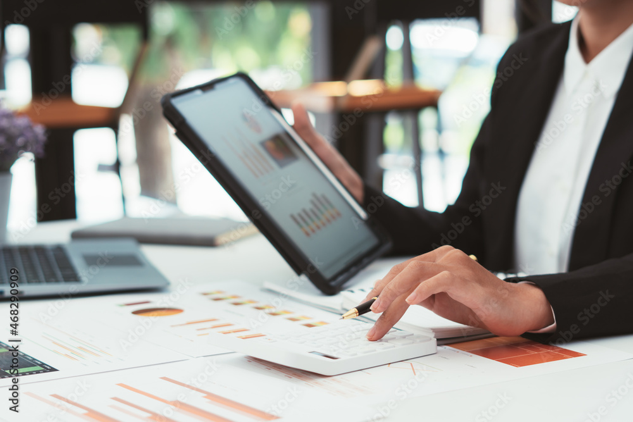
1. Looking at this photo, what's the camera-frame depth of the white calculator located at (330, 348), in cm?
Around 81.2 centimeters
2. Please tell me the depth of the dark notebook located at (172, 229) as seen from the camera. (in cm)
Around 138.7 centimeters
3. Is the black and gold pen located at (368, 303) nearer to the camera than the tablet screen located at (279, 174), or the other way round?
The black and gold pen
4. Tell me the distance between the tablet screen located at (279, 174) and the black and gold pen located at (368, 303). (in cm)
Around 26.7 centimeters
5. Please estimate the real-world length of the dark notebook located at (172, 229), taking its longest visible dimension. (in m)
Around 0.236 meters
